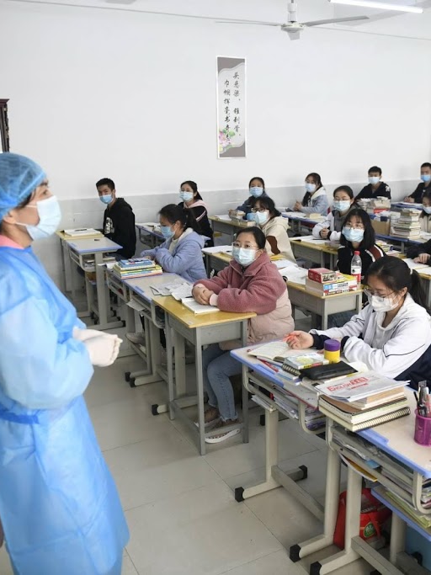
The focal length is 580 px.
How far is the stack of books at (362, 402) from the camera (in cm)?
219.7
